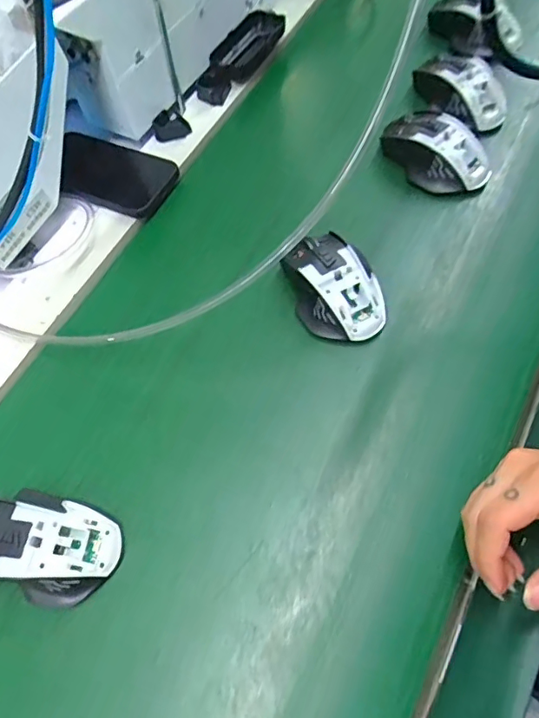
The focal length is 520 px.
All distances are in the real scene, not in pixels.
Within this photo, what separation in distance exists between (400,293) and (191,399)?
21.5 centimetres

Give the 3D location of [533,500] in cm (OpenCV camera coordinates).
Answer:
(15.5, 8.4, 30.4)

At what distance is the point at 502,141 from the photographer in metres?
0.583

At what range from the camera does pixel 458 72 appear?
59.0cm

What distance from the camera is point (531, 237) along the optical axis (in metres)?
0.508

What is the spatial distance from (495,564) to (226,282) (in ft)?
2.909

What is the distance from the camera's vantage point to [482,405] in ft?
1.431

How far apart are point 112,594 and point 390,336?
0.312 metres

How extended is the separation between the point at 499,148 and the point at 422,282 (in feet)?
0.678

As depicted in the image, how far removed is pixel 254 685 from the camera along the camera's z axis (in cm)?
33.5

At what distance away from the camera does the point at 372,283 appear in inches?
17.94

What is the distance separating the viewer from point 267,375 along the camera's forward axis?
468mm

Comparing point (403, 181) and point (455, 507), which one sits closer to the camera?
point (455, 507)

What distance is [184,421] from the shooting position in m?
0.457

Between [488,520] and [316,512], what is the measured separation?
0.404 ft

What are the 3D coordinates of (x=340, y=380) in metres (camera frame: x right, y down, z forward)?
(0.061, 0.019, 0.445)

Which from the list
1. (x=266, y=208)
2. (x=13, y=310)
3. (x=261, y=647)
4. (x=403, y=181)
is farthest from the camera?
(x=266, y=208)

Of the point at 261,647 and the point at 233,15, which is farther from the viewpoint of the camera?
the point at 233,15

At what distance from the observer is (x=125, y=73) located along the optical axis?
1.746ft

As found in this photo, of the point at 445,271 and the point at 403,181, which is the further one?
the point at 403,181

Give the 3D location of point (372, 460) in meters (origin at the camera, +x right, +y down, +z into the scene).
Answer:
(0.081, 0.080, 0.405)

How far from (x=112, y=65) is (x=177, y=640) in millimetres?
520

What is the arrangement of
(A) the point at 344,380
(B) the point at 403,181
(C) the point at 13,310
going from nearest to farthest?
(A) the point at 344,380 → (C) the point at 13,310 → (B) the point at 403,181
